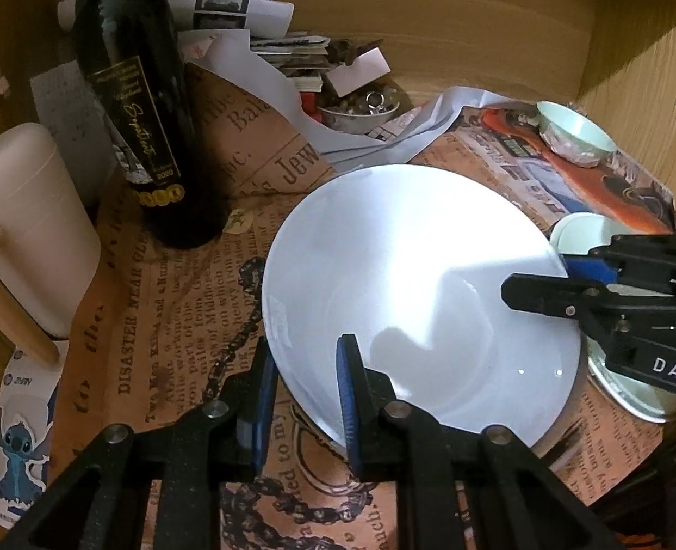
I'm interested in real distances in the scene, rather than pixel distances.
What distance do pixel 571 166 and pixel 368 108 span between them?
0.30m

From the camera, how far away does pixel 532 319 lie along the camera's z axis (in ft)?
0.48

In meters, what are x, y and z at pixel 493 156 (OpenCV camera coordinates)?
(0.194, -0.142, 0.359)

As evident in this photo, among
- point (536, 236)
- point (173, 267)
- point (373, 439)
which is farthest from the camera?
point (173, 267)

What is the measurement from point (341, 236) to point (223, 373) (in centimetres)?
9.9

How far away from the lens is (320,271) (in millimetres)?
151

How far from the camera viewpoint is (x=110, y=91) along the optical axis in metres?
0.14

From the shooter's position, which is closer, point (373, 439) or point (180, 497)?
point (180, 497)

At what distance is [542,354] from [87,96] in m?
0.35

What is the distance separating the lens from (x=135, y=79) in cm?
14.3

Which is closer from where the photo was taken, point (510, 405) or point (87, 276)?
point (510, 405)

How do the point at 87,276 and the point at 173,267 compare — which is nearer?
the point at 87,276

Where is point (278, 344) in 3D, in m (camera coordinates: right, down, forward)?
(-0.020, 0.023, 0.109)

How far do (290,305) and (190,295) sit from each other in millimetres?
116

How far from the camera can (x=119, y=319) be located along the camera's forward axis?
200mm

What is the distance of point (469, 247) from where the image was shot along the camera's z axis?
0.17m

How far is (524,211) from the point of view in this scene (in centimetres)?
28.1

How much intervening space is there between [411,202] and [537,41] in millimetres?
468

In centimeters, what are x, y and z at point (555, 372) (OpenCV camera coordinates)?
(9.9, 4.4, 12.2)

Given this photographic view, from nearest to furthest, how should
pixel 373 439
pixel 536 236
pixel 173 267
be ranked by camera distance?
pixel 373 439 → pixel 536 236 → pixel 173 267

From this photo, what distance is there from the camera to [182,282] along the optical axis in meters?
0.23

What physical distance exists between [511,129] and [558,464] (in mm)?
465

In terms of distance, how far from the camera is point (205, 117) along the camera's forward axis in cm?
23.1
